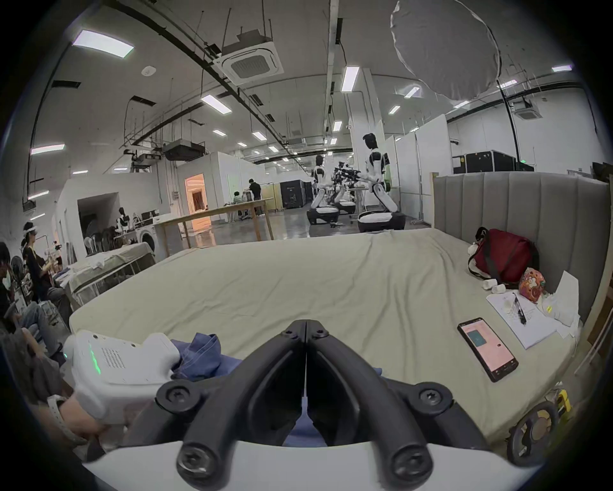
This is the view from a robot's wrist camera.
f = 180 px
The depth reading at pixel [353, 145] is 17.6 feet.
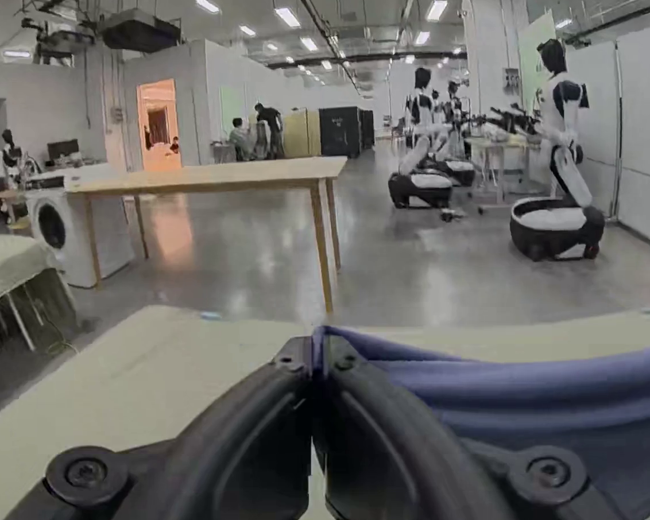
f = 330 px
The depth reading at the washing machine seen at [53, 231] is 6.1 feet.
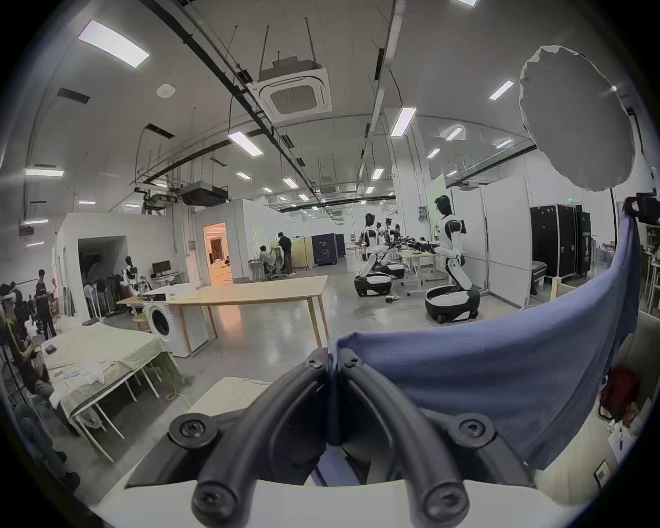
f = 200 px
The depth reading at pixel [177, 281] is 18.6 feet.
